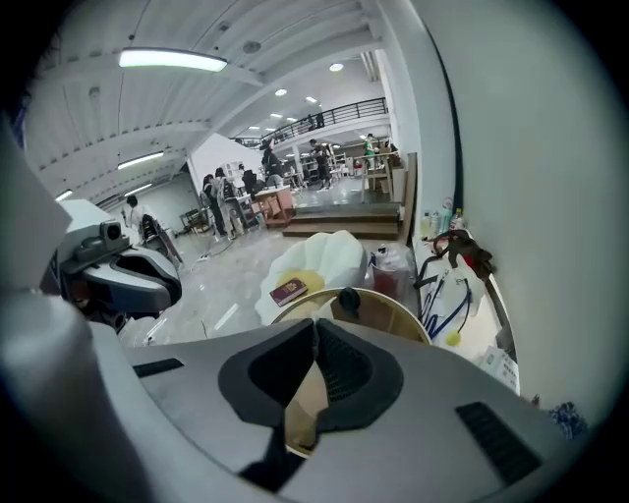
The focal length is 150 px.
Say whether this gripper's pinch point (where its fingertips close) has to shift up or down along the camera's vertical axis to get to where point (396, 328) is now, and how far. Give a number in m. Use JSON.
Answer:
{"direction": "down", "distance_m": 0.254}

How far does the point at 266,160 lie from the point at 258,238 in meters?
2.366

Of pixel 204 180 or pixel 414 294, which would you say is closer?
pixel 414 294

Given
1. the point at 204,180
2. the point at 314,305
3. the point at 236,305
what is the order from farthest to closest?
the point at 204,180
the point at 236,305
the point at 314,305

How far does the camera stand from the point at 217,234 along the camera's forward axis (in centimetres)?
342.2

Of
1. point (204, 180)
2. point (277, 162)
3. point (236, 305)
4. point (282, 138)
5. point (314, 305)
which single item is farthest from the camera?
point (282, 138)

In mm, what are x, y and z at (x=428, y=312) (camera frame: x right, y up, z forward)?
(538, -310, 579)

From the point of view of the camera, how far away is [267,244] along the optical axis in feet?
8.008

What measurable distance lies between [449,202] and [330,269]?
93.1cm

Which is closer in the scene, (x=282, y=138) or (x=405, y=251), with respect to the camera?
(x=405, y=251)

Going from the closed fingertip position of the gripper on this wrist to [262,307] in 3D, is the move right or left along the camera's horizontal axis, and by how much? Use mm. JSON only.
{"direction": "left", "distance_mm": 358}

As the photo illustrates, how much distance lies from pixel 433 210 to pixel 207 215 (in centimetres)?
427.1

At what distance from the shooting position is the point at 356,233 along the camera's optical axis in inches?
75.75

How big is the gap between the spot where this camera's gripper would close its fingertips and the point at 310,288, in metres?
0.912

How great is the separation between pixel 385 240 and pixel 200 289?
8.136 ft

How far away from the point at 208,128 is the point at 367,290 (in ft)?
14.851

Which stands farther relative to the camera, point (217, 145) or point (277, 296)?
point (217, 145)

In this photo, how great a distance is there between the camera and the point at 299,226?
2.531 meters

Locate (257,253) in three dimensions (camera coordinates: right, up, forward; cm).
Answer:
(-91.1, -9.3, 220.8)

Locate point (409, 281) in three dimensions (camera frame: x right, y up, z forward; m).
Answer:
(0.788, -0.284, 1.127)

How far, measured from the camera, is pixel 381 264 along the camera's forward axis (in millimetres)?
1029

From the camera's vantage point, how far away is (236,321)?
1.153 meters

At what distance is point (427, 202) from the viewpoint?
0.908 metres

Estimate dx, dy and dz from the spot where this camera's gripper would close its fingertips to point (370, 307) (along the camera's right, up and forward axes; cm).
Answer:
(22.4, -18.9, 45.2)

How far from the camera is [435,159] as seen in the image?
2.446 feet

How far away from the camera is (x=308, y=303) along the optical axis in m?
0.659

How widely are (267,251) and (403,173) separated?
7.414 ft
